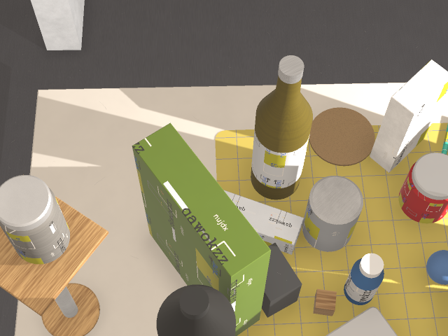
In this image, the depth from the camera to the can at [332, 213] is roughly 1.064 meters.
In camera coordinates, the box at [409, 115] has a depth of 1.070 meters.
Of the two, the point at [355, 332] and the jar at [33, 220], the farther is the point at [355, 332].
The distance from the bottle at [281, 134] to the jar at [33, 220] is 0.376 meters.
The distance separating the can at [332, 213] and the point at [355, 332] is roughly 0.172 meters.
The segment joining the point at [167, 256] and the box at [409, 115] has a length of 0.396 meters.
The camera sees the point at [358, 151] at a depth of 1.228 meters.
